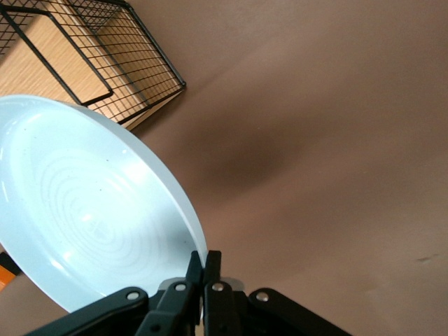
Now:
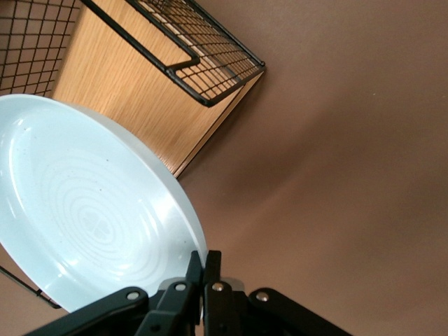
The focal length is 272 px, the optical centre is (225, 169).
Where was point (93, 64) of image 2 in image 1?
[37, 61]
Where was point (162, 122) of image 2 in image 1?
hidden
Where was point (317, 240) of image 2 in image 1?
[205, 224]
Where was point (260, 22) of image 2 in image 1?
[187, 52]
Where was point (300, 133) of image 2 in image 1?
[204, 142]
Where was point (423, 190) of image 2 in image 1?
[280, 202]
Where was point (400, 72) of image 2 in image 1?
[277, 118]
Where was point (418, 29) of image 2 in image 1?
[291, 92]
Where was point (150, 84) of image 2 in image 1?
[81, 89]
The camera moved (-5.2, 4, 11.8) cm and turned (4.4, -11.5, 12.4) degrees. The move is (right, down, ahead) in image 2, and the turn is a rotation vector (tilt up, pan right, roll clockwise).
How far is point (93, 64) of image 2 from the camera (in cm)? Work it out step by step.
In image 1: (37, 61)
Lens distortion: small
Without the rotation = (37, 61) rotated by (-4.4, 11.5, -12.4) degrees = (98, 126)
Shift in y = 126 - 64 = 62 px
Pixels from centre = 126 - 169 = -43 px
Depth = (focal length * move down - pixels from centre * move ahead) / shift = (272 * 4 - (-43) * 11.8) / 62 = (1088 - (-507.4)) / 62 = 1595.4 / 62 = 25.7 cm
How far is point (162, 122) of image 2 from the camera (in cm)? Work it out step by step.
In image 1: hidden, so can't triangulate
Estimated depth ≈ 26.1 cm
